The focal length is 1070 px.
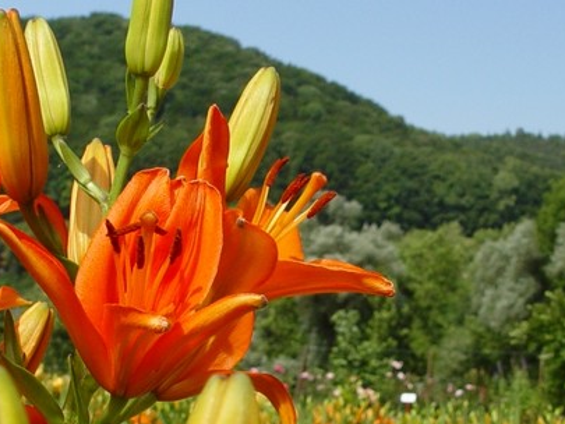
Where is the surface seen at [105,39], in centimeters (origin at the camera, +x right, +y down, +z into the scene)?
(-407, -398, 2602)

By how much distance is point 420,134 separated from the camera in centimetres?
3737

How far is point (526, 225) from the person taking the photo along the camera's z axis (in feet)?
66.4

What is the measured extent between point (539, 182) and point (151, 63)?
3619cm

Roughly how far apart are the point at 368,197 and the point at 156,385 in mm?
30053

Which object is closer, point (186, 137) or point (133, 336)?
point (133, 336)

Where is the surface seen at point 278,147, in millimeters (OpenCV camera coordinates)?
(-72, -1429, 24149)

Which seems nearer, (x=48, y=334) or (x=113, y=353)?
(x=113, y=353)

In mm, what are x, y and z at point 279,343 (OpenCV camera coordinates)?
(-42, 2011, 16376)

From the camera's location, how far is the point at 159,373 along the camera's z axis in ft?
1.99

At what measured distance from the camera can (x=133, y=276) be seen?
0.62 meters

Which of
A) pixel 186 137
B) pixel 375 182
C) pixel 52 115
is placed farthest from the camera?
pixel 375 182

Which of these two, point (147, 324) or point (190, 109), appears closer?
point (147, 324)

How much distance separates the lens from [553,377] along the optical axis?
29.5 ft

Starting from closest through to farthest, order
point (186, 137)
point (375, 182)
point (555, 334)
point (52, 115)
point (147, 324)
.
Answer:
1. point (147, 324)
2. point (52, 115)
3. point (555, 334)
4. point (186, 137)
5. point (375, 182)

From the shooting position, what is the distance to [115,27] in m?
26.7

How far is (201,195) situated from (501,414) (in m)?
6.63

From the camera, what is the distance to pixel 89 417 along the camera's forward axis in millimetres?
682

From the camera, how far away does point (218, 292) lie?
625 millimetres

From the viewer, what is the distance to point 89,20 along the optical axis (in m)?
28.9

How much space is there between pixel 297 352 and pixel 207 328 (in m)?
16.1

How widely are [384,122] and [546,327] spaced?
1037 inches

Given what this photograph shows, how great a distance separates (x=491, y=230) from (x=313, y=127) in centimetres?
643
